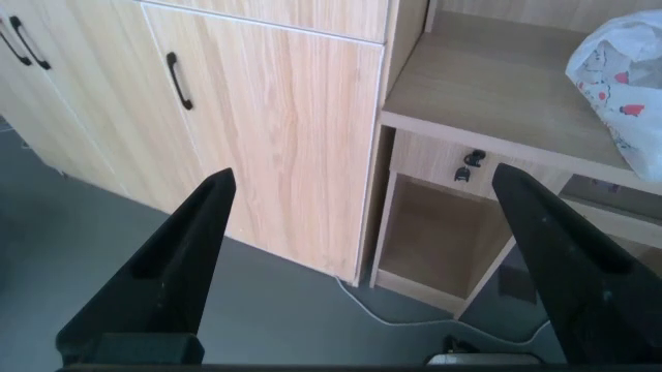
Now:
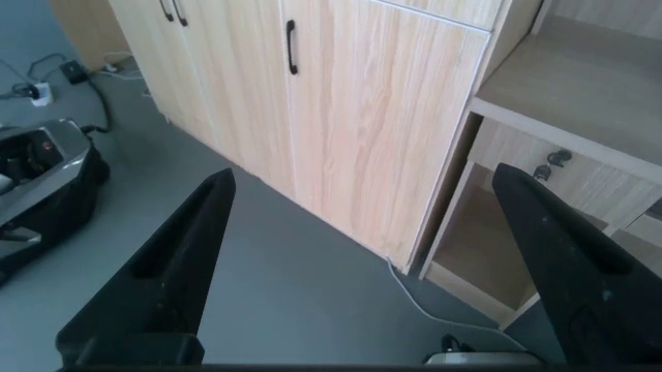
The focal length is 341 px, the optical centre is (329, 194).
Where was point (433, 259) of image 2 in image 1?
[380, 267]
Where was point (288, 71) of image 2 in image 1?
[181, 107]
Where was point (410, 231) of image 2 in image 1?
[350, 247]
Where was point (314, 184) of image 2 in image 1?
[242, 217]
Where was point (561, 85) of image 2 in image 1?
[462, 83]
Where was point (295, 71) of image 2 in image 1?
[189, 106]
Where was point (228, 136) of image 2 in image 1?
[135, 181]
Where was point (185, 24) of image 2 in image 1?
[47, 67]
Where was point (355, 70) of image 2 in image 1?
[254, 98]
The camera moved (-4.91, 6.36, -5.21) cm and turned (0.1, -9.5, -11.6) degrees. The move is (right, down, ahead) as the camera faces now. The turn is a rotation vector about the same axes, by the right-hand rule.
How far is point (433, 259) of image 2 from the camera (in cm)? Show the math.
In image 1: (380, 267)
Lens distortion: small
Corrected for the turn = (380, 267) rotated by (-0.1, 9.5, 11.6) degrees = (423, 285)
Parallax in y = 285 - 259 = 26 px
Pixels from centre = 285 - 194 = 91 px
Depth = (focal length × move down - pixels from centre × move ahead) / parallax = (341 × 6.36 - 91 × (-5.21)) / 26 = (2168.76 - (-474.11)) / 26 = 2642.87 / 26 = 101.6 cm
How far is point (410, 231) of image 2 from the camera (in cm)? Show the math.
In image 1: (350, 247)
Lens distortion: small
Corrected for the turn = (350, 247) rotated by (-0.1, 9.5, 11.6) degrees = (396, 258)
Parallax in y = 258 - 231 = 27 px
Pixels from centre = 258 - 194 = 64 px
Depth = (focal length × move down - pixels from centre × move ahead) / parallax = (341 × 6.36 - 64 × (-5.21)) / 27 = (2168.76 - (-333.44)) / 27 = 2502.2 / 27 = 92.7 cm
